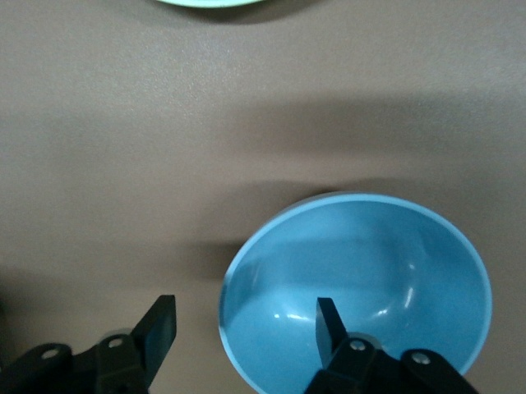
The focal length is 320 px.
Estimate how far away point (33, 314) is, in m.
0.236
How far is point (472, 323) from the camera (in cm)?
16.0
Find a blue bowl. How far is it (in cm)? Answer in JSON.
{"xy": [370, 286], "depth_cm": 20.4}
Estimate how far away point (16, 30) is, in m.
0.180
